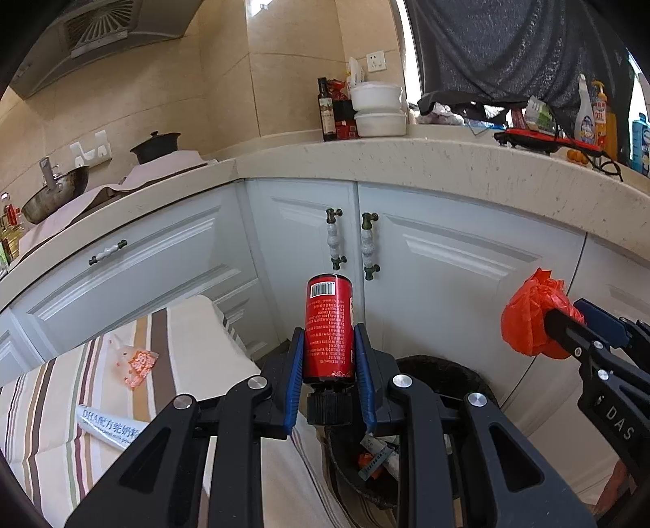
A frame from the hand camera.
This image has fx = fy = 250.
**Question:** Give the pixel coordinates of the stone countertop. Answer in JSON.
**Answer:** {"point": [446, 162]}

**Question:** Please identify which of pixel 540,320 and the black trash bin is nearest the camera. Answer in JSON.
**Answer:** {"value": "pixel 540,320"}

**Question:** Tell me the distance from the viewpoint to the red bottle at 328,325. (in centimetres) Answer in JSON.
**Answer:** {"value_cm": 10.7}

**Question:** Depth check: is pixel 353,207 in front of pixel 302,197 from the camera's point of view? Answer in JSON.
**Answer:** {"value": true}

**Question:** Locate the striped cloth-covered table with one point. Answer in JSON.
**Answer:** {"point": [194, 349]}

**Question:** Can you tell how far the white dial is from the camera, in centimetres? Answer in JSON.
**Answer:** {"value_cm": null}

